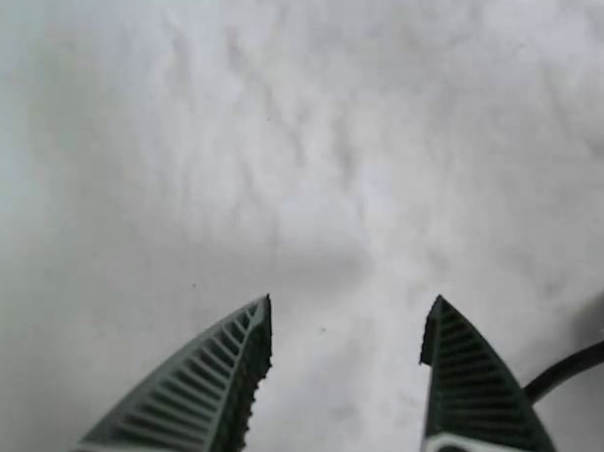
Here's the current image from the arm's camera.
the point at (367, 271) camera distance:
6.2 inches
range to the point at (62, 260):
6.8 inches
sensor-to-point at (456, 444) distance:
3.0 inches
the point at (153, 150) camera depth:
6.6 inches
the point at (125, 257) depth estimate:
6.7 inches
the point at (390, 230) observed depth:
6.1 inches
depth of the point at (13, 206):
7.0 inches
